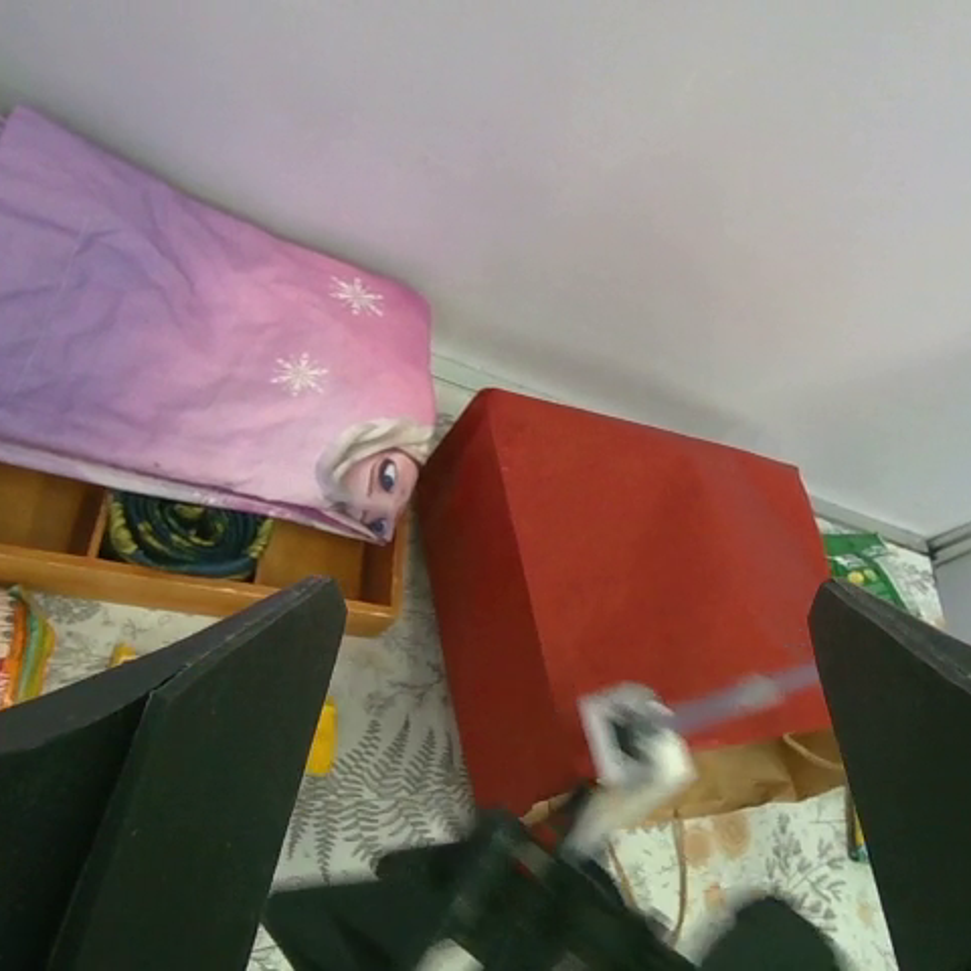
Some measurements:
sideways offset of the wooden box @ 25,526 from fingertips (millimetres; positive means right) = -316
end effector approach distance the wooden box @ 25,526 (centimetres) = 19
